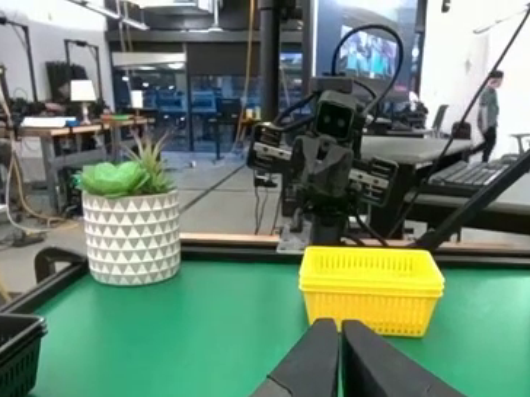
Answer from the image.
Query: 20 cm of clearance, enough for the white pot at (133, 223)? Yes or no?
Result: Yes
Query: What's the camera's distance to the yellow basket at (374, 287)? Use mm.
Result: The yellow basket at (374, 287) has a depth from the camera of 503 mm.
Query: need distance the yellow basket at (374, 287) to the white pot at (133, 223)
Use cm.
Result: The segment joining the yellow basket at (374, 287) and the white pot at (133, 223) has a length of 34.4 cm.
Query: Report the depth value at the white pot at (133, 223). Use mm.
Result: In this image, the depth of the white pot at (133, 223) is roughly 641 mm.
